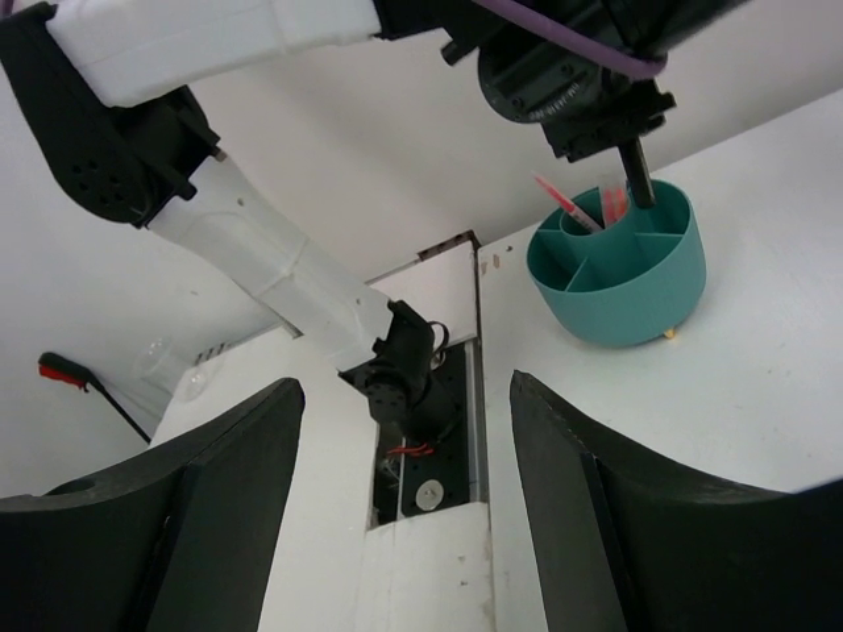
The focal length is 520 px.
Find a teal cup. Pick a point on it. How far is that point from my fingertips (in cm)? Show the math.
Where the fingertips would meet: pixel (405, 386), depth ~ 14.9 cm
Teal cup: pixel (615, 266), depth ~ 45.1 cm
Forward = object depth - fingertip depth = 45.1 - 14.9 = 30.2 cm
Right of the fingertips ~ 17.2 cm
Down from the fingertips ~ -6.5 cm
Distance = sqrt(forward**2 + right**2 + down**2) = sqrt(30.2**2 + 17.2**2 + (-6.5)**2) = 35.4 cm
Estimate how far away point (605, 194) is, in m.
0.446
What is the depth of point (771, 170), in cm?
53.5
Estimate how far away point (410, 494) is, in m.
0.506
